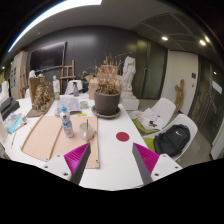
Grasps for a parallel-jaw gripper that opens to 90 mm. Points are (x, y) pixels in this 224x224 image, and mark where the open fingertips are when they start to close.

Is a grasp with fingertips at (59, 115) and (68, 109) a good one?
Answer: Yes

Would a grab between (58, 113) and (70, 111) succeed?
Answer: Yes

